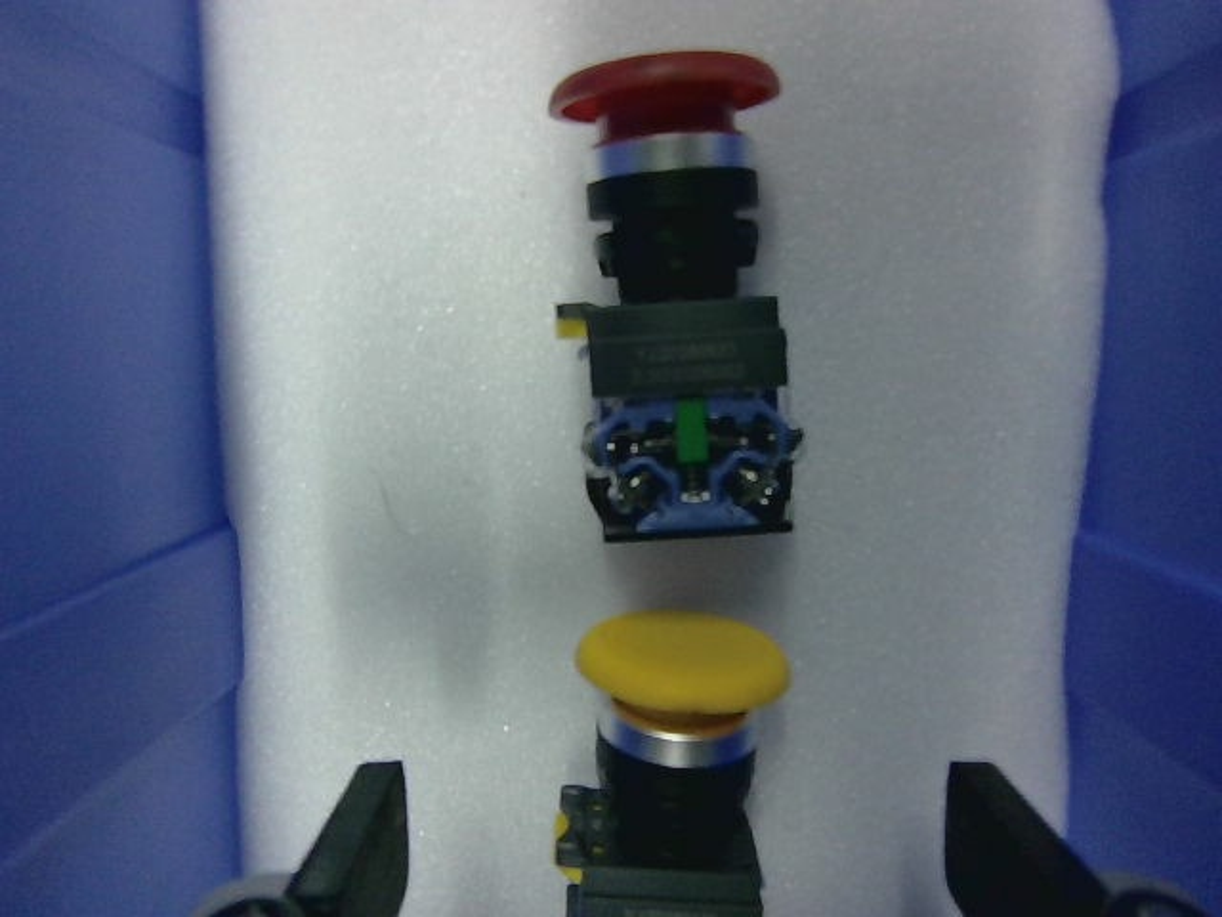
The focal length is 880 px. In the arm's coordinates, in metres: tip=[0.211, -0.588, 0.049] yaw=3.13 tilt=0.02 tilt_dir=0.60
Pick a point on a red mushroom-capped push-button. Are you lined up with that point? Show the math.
Red mushroom-capped push-button: pixel (671, 308)
Spot straight below the gripper: (684, 778)
Error right in the picture ~ -0.003 m
Error up in the picture ~ 0.085 m
Picture right, in the arm's axes = (cos(yaw), sin(yaw)) = (cos(3.13), sin(3.13)) = (-1.000, 0.012)
Picture up, in the arm's axes = (-sin(yaw), cos(yaw)) = (-0.012, -1.000)
Move = error right * picture right + error up * picture up = -0.003 * (-1.000, 0.012) + 0.085 * (-0.012, -1.000) = (0.002, -0.085) m
New position = tip + move = (0.211, -0.588) + (0.002, -0.085) = (0.213, -0.673) m
Distance to move = sqrt(0.002**2 + (-0.085)**2) = 0.085 m
Lined up (within 0.02 m)? 0.085 >= 0.02, so no
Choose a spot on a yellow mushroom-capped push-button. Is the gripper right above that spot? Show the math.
Yellow mushroom-capped push-button: pixel (682, 700)
Spot straight below the gripper: (684, 778)
Error right in the picture ~ -0.001 m
Error up in the picture ~ 0.018 m
Picture right, in the arm's axes = (cos(yaw), sin(yaw)) = (cos(3.13), sin(3.13)) = (-1.000, 0.012)
Picture up, in the arm's axes = (-sin(yaw), cos(yaw)) = (-0.012, -1.000)
Move = error right * picture right + error up * picture up = -0.001 * (-1.000, 0.012) + 0.018 * (-0.012, -1.000) = (0.001, -0.018) m
New position = tip + move = (0.211, -0.588) + (0.001, -0.018) = (0.212, -0.606) m
Distance to move = sqrt(0.001**2 + (-0.018)**2) = 0.018 m
Lined up (within 0.02 m)? 0.018 < 0.02, so yes
